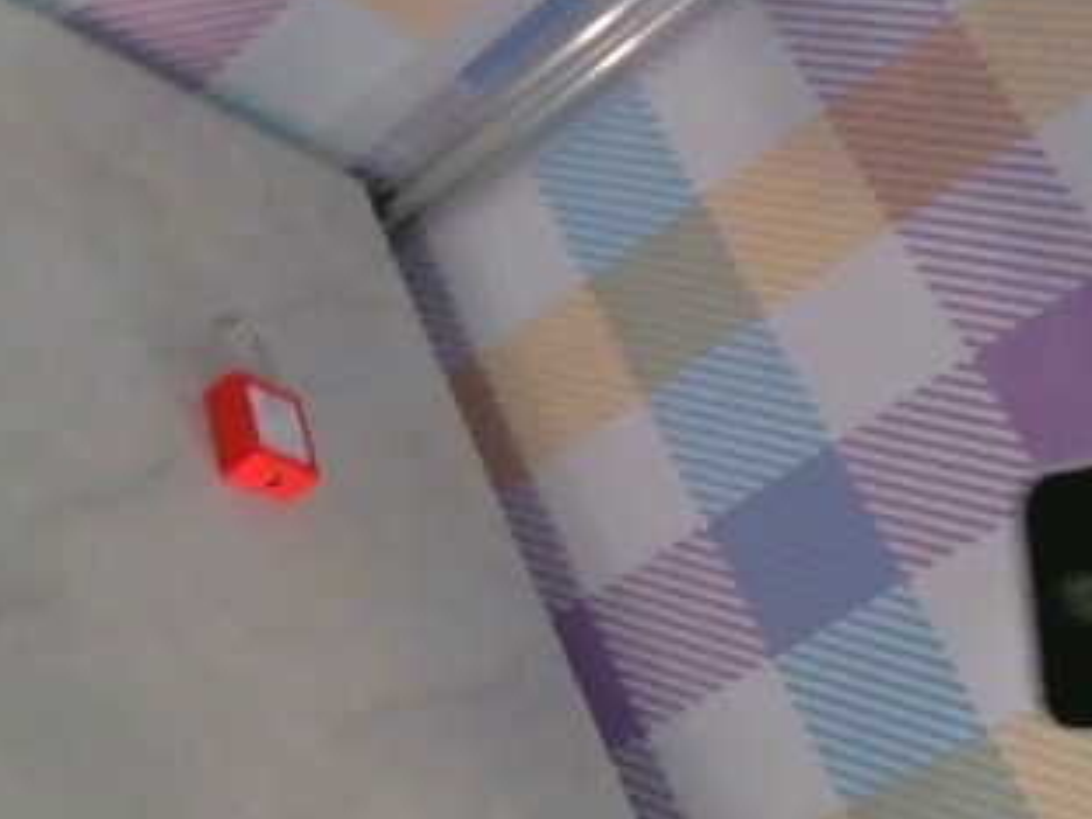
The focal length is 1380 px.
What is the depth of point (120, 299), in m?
0.561
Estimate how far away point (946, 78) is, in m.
0.762
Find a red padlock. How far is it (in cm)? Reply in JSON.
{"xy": [260, 428], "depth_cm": 56.1}
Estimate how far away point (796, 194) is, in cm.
79.3
